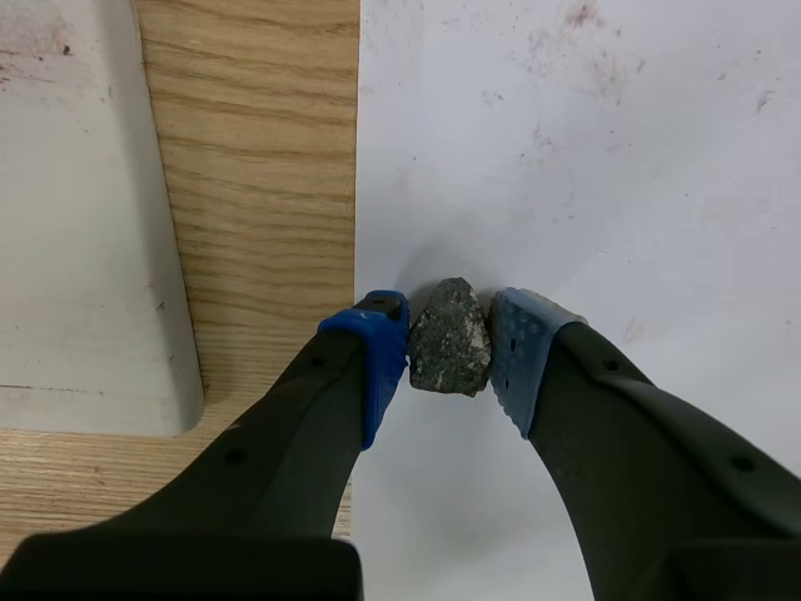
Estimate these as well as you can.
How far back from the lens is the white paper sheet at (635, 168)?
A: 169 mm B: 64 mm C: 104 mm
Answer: C: 104 mm
